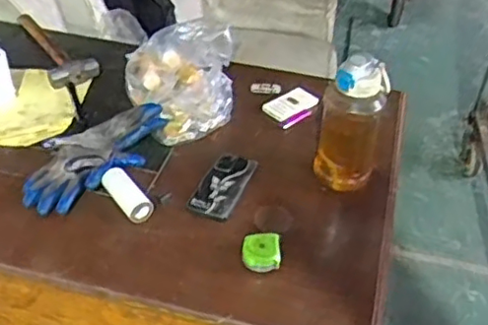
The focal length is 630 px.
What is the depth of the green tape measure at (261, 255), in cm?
93.3
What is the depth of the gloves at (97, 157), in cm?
109.8
